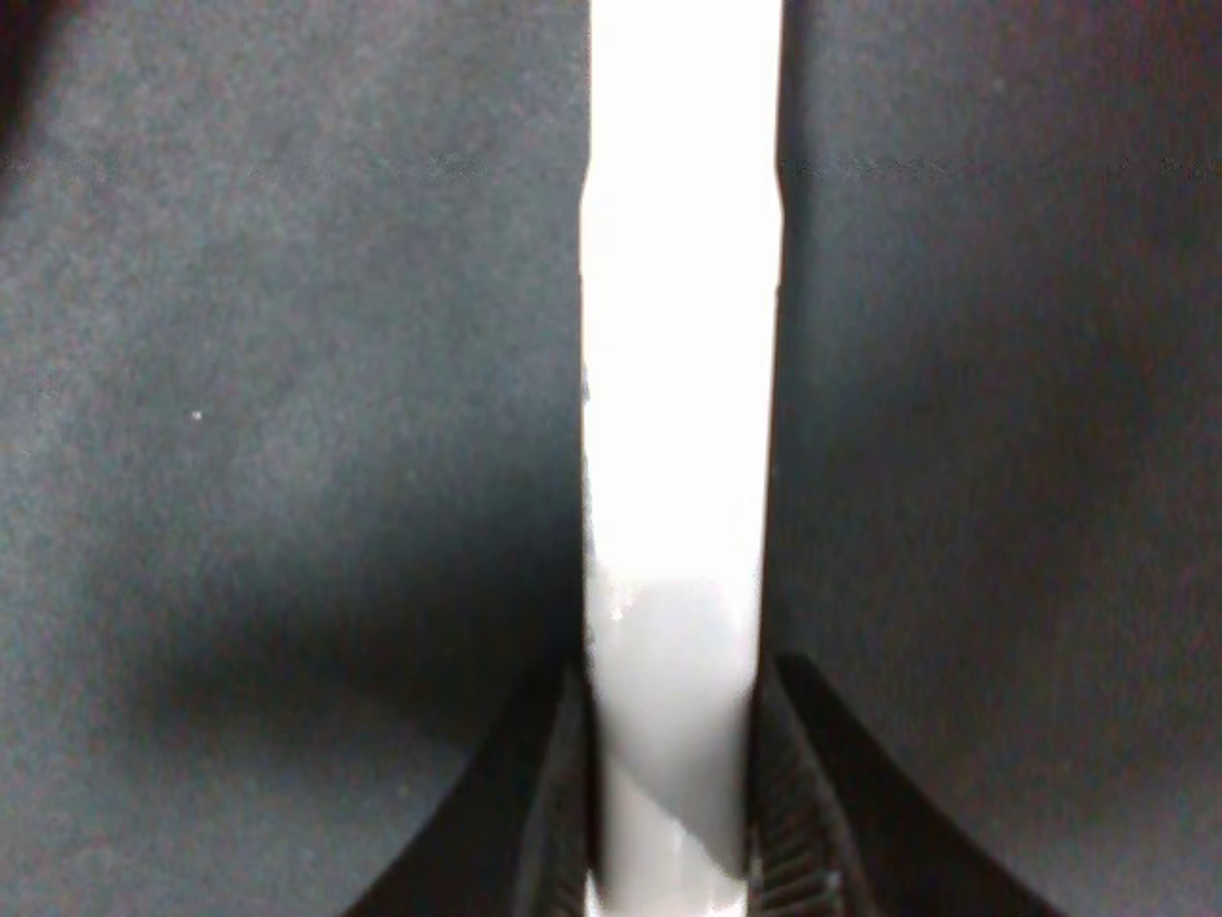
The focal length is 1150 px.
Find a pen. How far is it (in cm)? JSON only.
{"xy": [678, 383], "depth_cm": 9.8}
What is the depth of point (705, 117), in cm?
9.2
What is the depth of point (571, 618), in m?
0.117
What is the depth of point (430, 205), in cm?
10.3
